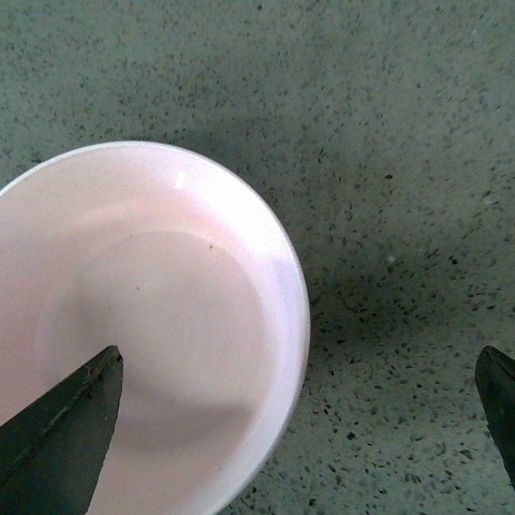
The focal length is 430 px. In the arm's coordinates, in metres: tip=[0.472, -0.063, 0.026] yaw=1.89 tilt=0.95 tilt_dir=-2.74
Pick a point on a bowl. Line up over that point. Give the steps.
Bowl: at (133, 246)
Spot straight below the gripper: (299, 372)
Gap right in the picture ≈ -0.061 m
Gap up in the picture ≈ 0.050 m
Picture right, in the arm's axes = (cos(yaw), sin(yaw)) = (cos(1.89), sin(1.89)) = (-0.314, 0.949)
Picture up, in the arm's axes = (-sin(yaw), cos(yaw)) = (-0.949, -0.314)
Move = gap right × picture right + gap up × picture up = -0.061 × (-0.314, 0.949) + 0.050 × (-0.949, -0.314) = (-0.028, -0.074) m
New position = tip + move = (0.472, -0.063) + (-0.028, -0.074) = (0.444, -0.137) m
Distance to move = √((-0.028)² + (-0.074)²) = 0.079 m
Lined up already (within 0.02 m)? 0.079 ≥ 0.02, so no
